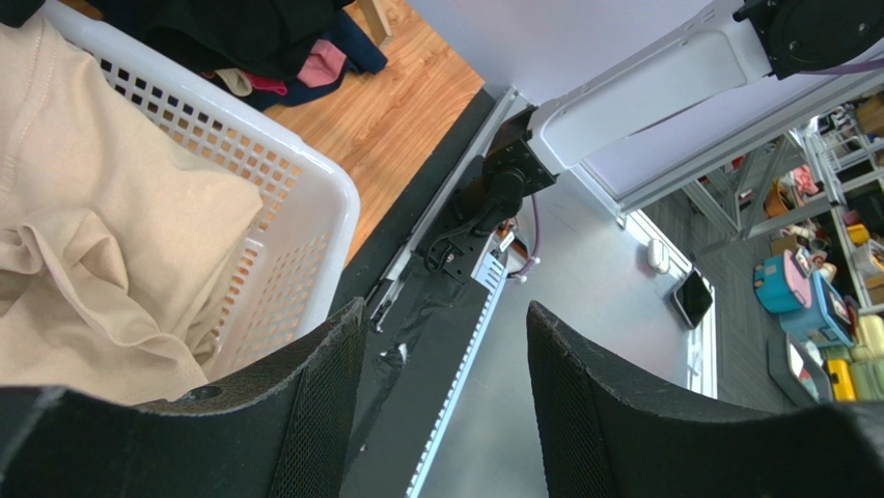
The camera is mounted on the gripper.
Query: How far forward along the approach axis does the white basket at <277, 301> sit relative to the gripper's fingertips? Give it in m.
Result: 0.106 m
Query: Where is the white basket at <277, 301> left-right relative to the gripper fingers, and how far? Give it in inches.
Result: left 5.1 in
